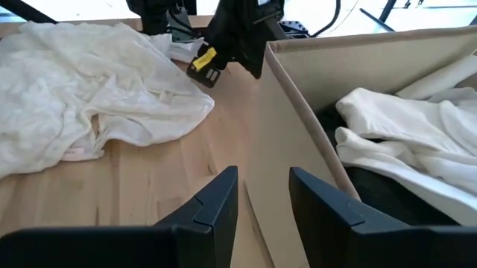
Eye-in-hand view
Along the approach vector, what's the offset from the TCP to the white garment at (83, 71), in mm? Answer in JSON.

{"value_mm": 282}

Looking at this photo, what's the depth of the box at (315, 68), in mm? Answer in JSON.

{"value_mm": 212}

Which way is the box, left or right of the gripper jaws? Answer in JSON.

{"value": "right"}

Shift the hand to face the white garment at (83, 71): how much over and up or down, in mm? Answer in JSON. Positive means right and down.

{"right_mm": -253, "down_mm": -19}

